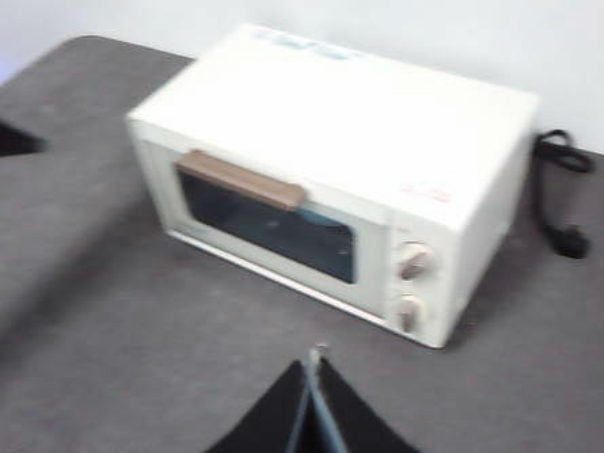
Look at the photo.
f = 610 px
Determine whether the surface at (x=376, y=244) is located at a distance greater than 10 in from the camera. yes
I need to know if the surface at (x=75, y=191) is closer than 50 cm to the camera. no
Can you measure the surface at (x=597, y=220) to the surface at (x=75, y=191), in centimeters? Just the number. 69
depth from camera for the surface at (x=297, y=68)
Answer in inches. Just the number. 26
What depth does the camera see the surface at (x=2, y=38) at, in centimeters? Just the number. 127
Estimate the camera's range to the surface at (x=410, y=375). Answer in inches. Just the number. 25
